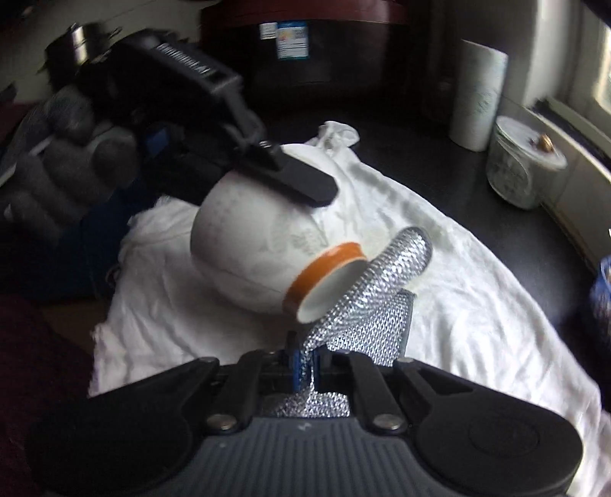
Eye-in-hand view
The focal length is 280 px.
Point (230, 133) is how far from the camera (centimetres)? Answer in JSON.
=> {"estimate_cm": 10.4}
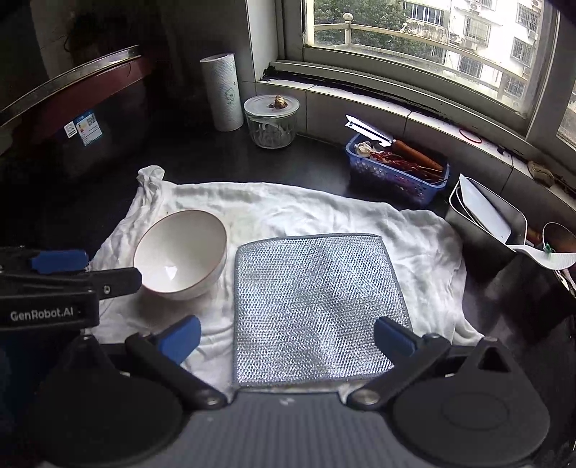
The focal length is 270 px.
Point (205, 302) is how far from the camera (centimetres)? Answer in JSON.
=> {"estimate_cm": 30.3}
